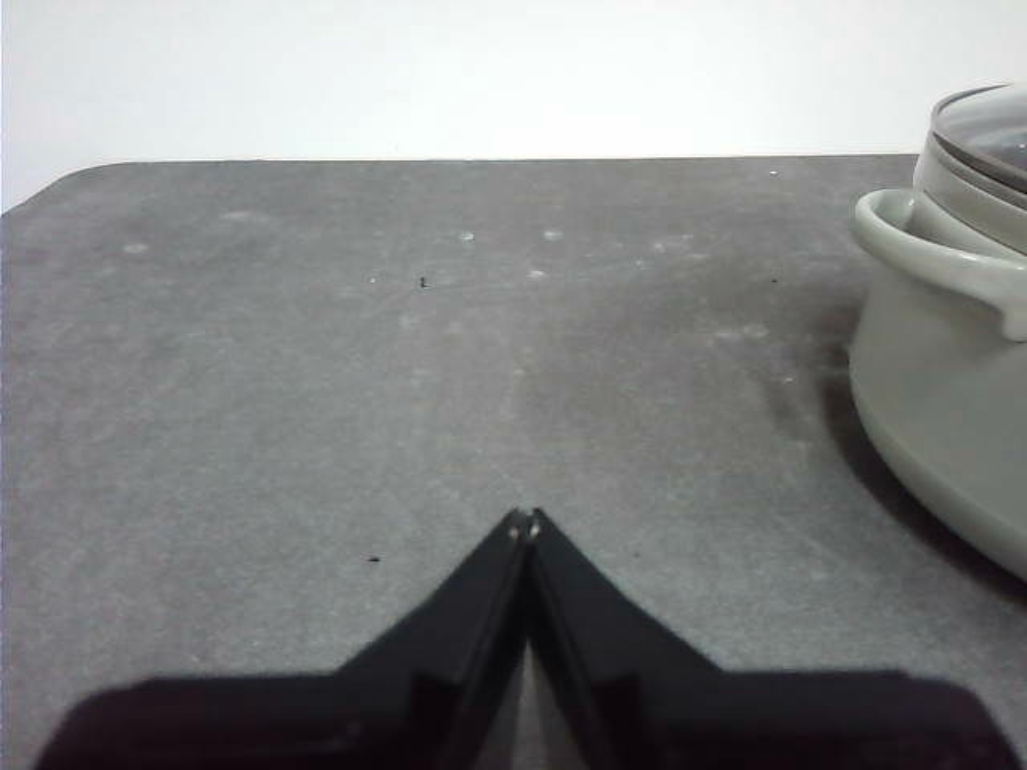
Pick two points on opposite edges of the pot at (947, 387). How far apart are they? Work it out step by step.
True size ≈ 17.5 cm
Edges: (937, 103), (937, 518)
Apparent size = 518 − 103 = 415 px
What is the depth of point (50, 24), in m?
0.653
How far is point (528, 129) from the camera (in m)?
0.719
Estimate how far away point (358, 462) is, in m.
0.330
